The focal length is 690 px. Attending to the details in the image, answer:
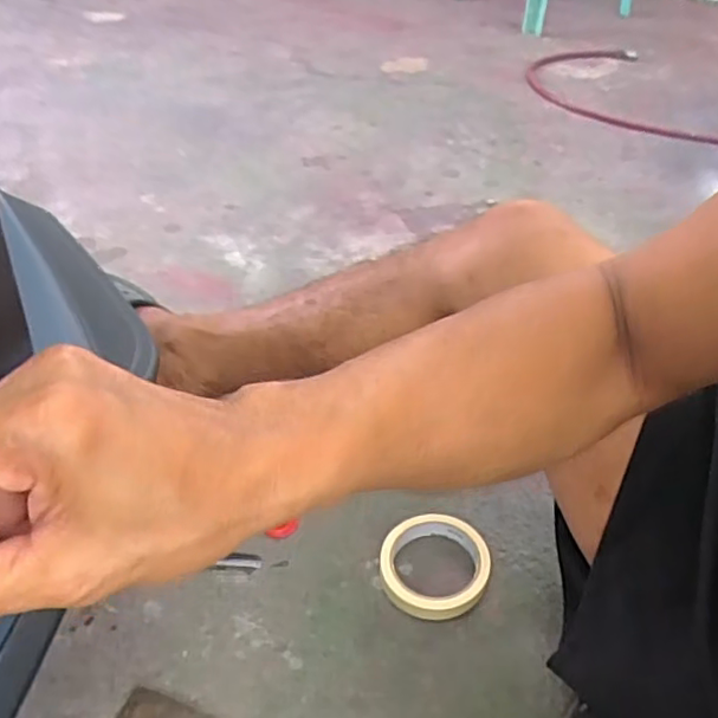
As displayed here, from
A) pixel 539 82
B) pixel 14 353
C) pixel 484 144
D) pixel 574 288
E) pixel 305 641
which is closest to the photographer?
pixel 574 288

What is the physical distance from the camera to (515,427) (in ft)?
1.02

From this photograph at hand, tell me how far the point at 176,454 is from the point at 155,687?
39.4 centimetres

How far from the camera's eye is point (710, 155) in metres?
1.30

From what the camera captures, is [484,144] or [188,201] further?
[484,144]

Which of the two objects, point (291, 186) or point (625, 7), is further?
point (625, 7)

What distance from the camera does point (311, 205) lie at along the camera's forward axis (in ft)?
3.69

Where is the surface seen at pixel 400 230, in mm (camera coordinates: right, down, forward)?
(67, -197, 1068)

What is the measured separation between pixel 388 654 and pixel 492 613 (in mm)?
98

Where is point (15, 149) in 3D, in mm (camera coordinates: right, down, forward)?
(-539, -331, 1178)

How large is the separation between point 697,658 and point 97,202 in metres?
1.01

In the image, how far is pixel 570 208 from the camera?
1.11m

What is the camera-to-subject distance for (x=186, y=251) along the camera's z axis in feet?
3.31

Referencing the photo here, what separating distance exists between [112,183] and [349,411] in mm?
985

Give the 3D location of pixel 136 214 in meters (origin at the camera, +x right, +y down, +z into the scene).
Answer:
(-0.329, -0.215, 1.089)

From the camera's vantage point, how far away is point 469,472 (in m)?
0.32

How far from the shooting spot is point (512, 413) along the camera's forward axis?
309 mm

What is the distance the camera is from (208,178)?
1158 mm

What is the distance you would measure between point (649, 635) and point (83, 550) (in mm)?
367

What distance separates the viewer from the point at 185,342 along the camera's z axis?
0.68 m

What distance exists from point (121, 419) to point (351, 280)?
405mm

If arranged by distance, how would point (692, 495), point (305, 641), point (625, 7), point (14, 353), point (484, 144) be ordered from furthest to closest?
point (625, 7), point (484, 144), point (305, 641), point (692, 495), point (14, 353)

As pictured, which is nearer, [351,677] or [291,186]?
[351,677]
